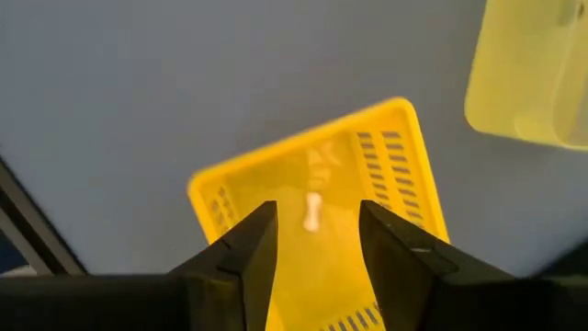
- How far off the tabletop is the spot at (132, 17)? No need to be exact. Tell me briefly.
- It's 0 cm up.
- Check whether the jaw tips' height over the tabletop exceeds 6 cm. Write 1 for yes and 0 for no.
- 1
